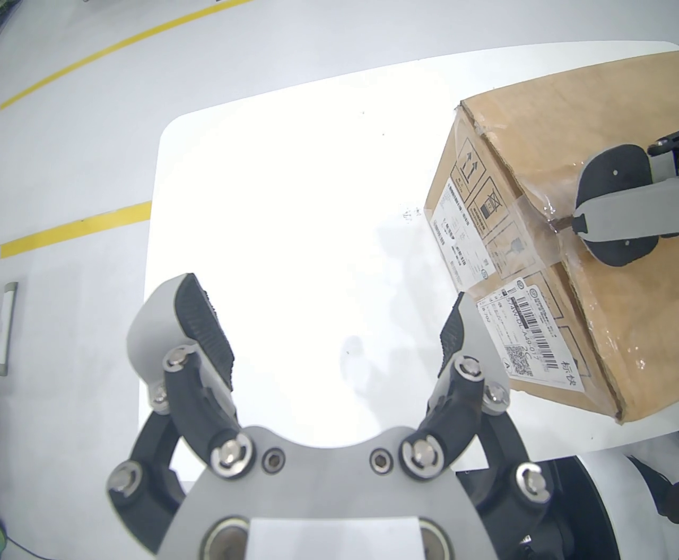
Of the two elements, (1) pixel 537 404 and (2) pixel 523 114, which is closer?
(2) pixel 523 114

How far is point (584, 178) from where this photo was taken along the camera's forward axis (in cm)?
12.1

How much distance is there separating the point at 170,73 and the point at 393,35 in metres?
1.25

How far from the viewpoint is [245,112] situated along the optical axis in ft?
1.41

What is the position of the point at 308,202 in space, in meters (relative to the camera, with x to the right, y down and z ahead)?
(-0.031, -0.116, 0.372)

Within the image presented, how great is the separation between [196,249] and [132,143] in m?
1.40

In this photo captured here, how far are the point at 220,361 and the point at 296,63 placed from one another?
162.5 cm

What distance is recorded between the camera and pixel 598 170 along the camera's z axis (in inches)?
4.52

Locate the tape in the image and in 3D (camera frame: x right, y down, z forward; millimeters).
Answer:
(532, 203), at (128, -49, 154)

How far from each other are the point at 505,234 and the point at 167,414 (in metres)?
0.23

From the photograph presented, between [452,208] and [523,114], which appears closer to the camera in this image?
[523,114]

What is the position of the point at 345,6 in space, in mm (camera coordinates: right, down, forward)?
(87, -1527, 1298)

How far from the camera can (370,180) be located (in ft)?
1.20

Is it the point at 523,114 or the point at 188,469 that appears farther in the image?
the point at 188,469

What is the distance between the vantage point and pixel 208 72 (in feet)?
4.32

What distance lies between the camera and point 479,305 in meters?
0.26

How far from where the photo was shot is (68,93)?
149.1 centimetres

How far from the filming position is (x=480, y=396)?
73 mm
